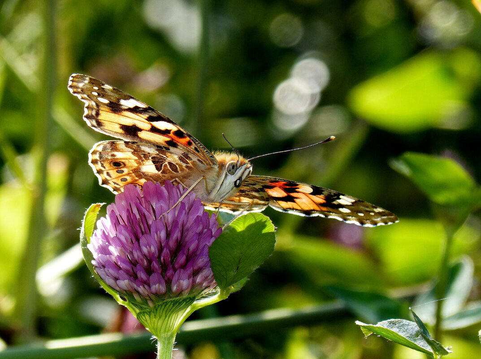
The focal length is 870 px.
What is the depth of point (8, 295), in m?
0.193
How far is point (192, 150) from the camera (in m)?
0.159
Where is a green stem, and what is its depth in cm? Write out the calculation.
Position in the image: (442, 283)
Edge pixels: (435, 339), (448, 230)
Size in pixels = √((448 - 435)² + (339 - 230)²) = 110 px
True size ≈ 1.9 cm
Distance = focal length · true size / size in pixels = 870 · 1.9 / 110 = 15.0 cm
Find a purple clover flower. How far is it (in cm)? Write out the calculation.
Position in the image: (155, 243)
Edge pixels: (90, 238), (208, 248)
Size in pixels = √((208 - 90)² + (248 - 238)²) = 118 px
True size ≈ 1.8 cm
Distance = focal length · true size / size in pixels = 870 · 1.8 / 118 = 13.3 cm
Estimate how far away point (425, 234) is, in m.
0.198
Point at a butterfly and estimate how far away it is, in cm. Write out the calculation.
Position in the image: (196, 163)
Edge pixels: (68, 88), (390, 223)
Size in pixels = √((390 - 68)² + (223 - 88)²) = 349 px
True size ≈ 6.4 cm
Distance = focal length · true size / size in pixels = 870 · 6.4 / 349 = 16.0 cm
